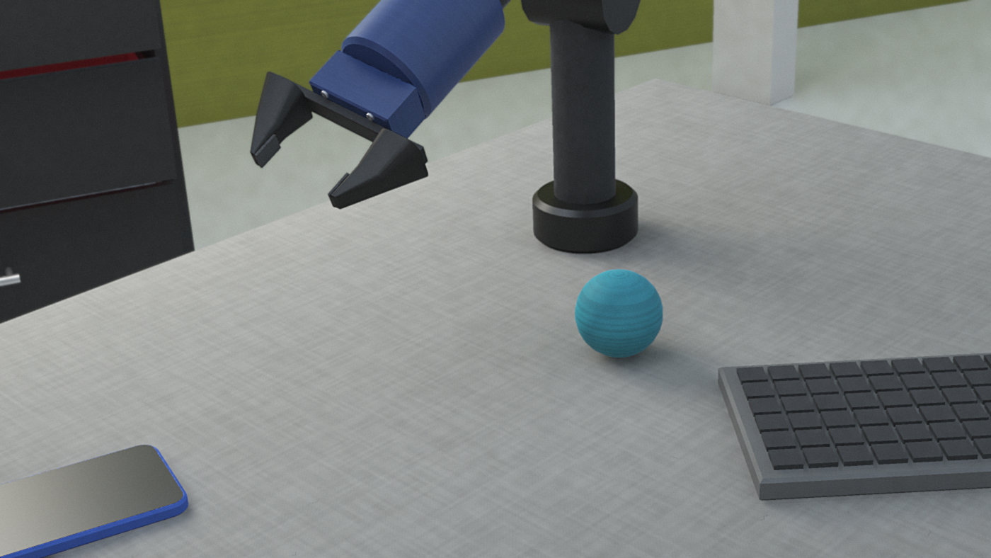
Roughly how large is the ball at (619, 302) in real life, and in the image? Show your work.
Physical size ≈ 5.6 cm
Endpoints: (619, 269), (619, 357)
Apparent size = 357 - 269 = 88 px
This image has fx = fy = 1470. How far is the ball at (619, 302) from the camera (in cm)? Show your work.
Distance from the camera = focal length × physical size / apparent size = 1470 × 5.6 / 88 = 93.5 cm
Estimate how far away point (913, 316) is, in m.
0.984
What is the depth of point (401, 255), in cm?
111.1
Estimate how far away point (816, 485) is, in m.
0.790
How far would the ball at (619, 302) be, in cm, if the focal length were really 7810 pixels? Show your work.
Distance from the camera = focal length × physical size / apparent size = 7810 × 5.6 / 88 = 497.0 cm
